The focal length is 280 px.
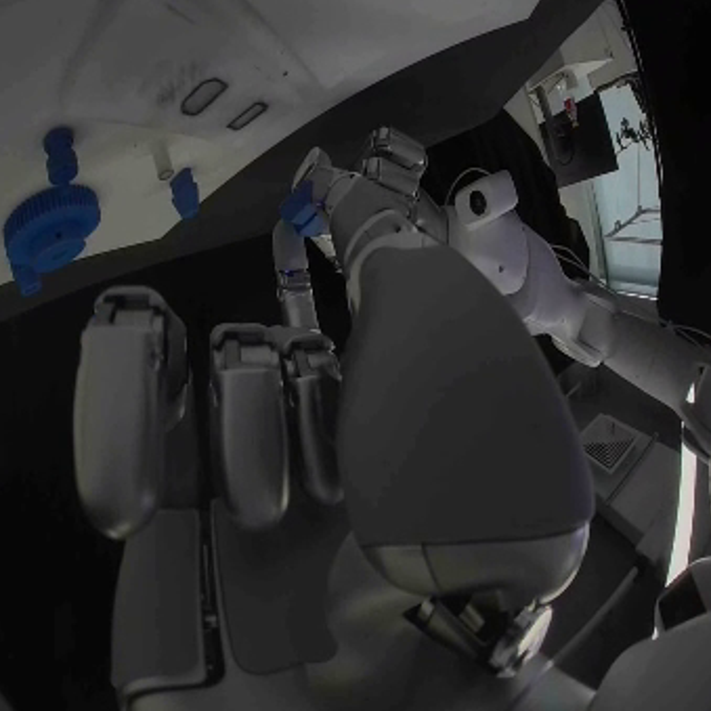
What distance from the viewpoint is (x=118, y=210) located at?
0.478 feet

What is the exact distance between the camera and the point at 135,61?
0.053m

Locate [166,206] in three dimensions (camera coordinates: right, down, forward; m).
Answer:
(-0.161, -0.095, 0.192)

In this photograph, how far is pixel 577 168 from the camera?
1.079 metres

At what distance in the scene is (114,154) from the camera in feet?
0.305

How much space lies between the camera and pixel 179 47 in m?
0.059

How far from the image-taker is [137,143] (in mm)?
98

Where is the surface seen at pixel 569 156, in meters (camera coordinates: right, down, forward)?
(1.151, -0.794, 1.078)

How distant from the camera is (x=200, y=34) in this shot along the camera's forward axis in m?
0.060

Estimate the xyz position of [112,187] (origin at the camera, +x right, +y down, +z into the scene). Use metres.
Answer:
(-0.145, -0.072, 0.116)

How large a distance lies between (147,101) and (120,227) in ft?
0.484

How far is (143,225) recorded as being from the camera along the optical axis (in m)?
0.197

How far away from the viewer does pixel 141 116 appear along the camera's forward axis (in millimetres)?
78
